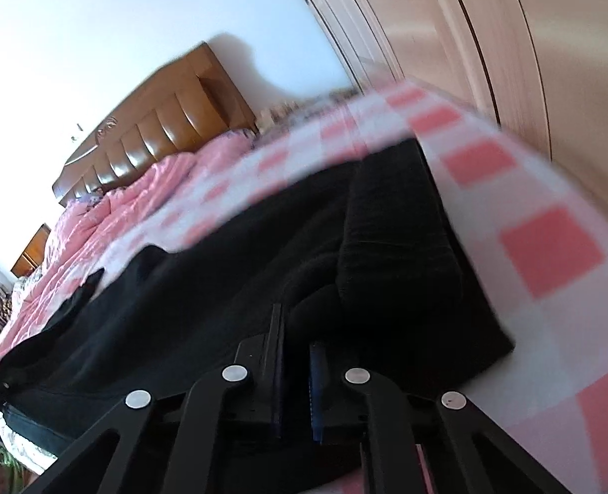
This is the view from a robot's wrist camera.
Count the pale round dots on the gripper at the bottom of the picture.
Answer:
There are four pale round dots on the gripper.
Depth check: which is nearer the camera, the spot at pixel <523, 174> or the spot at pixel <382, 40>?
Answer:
spot at pixel <523, 174>
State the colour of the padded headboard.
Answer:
The padded headboard is brown.
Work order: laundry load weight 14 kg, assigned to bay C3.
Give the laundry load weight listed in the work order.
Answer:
14 kg
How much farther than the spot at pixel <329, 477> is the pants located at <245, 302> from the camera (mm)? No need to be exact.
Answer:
105
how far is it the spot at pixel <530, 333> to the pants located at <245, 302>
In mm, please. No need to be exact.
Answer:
190
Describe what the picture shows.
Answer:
A black garment lies partly folded on a bed with a pink and white checked cover, with a gripper's dark fingers in the foreground and a brown padded headboard behind.
